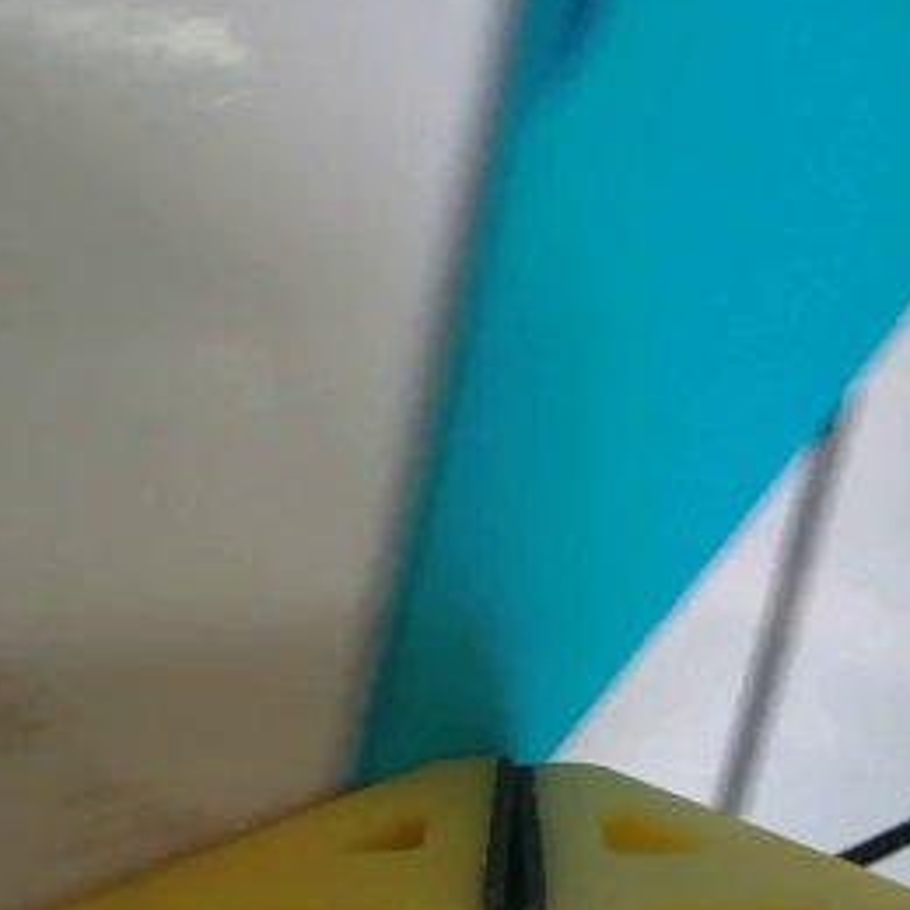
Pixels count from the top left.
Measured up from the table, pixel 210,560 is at 0.00 m.
